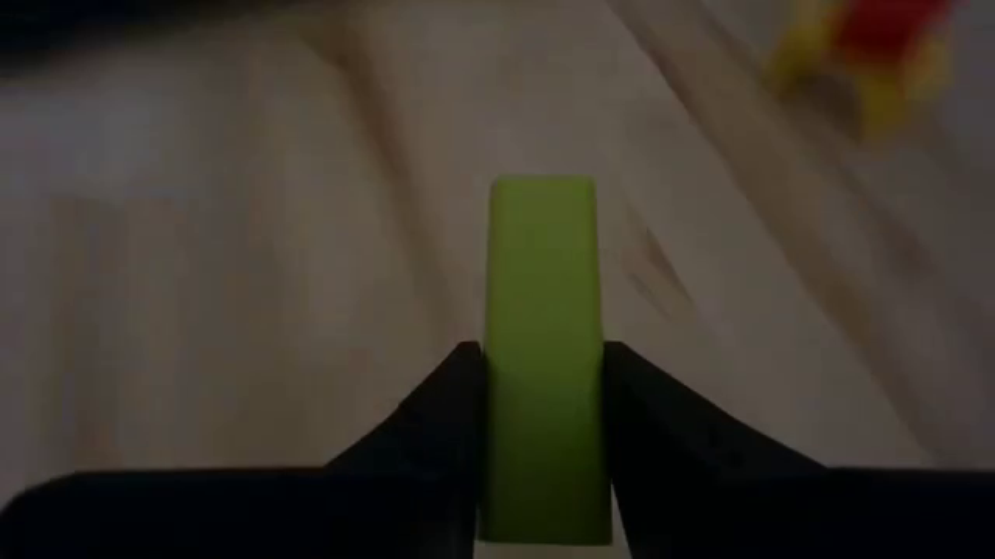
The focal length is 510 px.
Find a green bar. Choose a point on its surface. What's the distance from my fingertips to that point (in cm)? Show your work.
Where the fingertips would meet: at (547, 372), depth: about 11.0 cm
Green bar: at (548, 496), depth: about 8.7 cm
Ahead = object depth - fingertip depth = 8.7 - 11.0 = -2.3 cm
Right of the fingertips: about -0.2 cm
Down from the fingertips: about 1.8 cm
Total distance = sqrt(ahead^2 + right^2 + down^2) = sqrt((-2.3)^2 + (-0.2)^2 + 1.8^2) = 2.9 cm
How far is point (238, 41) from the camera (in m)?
0.249
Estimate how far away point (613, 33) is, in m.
0.237
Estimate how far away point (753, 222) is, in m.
0.186
